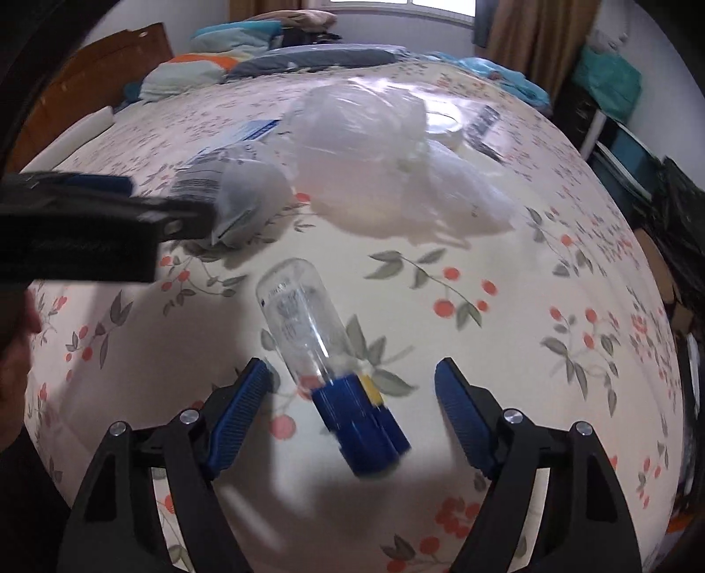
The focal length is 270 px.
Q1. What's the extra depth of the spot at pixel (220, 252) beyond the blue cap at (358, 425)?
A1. 7.7 cm

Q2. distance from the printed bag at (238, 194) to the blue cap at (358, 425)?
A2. 13.2 cm

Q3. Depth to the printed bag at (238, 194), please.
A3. 13.9 cm

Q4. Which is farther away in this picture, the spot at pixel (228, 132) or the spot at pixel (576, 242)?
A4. the spot at pixel (228, 132)

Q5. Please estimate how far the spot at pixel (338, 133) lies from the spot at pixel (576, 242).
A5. 22.8 cm

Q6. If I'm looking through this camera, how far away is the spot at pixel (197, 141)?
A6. 30.5 cm

